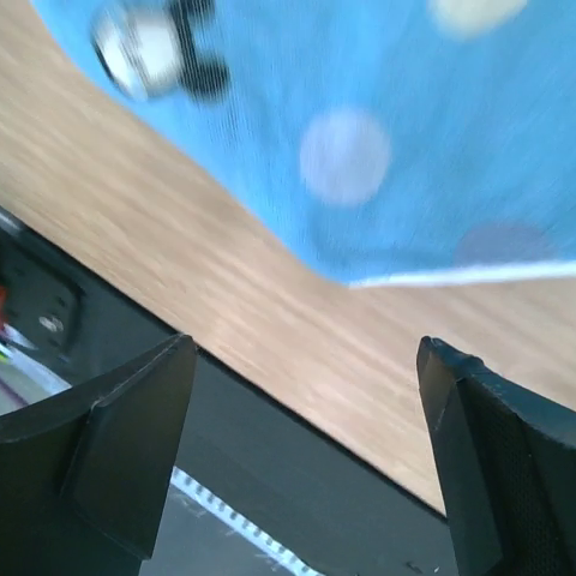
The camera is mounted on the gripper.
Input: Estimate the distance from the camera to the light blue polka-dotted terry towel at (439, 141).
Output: 212 mm
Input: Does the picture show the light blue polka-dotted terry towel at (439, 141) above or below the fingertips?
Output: above
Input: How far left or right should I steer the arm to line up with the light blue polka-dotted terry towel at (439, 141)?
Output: right 60 mm
